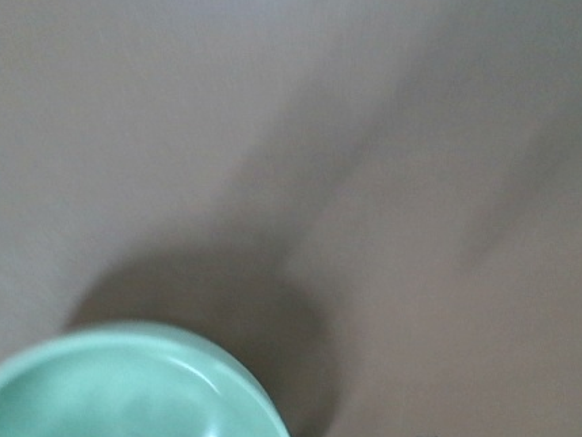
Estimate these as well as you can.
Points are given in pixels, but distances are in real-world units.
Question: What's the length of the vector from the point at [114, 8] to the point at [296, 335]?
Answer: ~160mm

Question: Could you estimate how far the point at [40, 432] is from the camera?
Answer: Close to 221mm.

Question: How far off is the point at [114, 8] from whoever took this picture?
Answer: Roughly 214mm.

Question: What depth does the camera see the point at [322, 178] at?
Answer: That's 233mm.

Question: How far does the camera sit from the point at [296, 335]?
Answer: 247mm, roughly.

